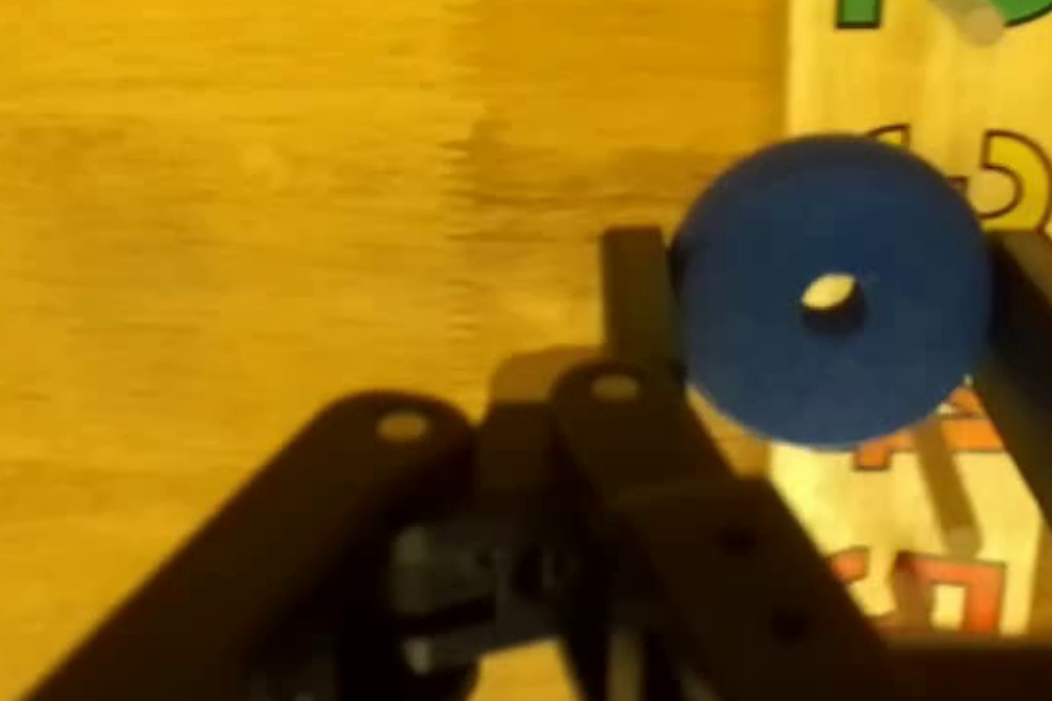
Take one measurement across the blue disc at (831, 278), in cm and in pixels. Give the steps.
Physical size ~ 3.7 cm
Endpoints: (818, 136), (847, 445)
Size in pixels = sqrt((847 - 818)**2 + (445 - 136)**2) = 310 px
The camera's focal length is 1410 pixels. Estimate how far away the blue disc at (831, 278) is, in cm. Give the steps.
Distance from the camera = focal length * physical size / size in pixels = 1410 * 3.7 / 310 = 16.8 cm
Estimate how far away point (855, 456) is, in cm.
28.2
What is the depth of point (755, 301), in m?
0.16
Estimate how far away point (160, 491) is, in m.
0.30
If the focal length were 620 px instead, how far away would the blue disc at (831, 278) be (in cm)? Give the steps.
Distance from the camera = focal length * physical size / size in pixels = 620 * 3.7 / 310 = 7.4 cm
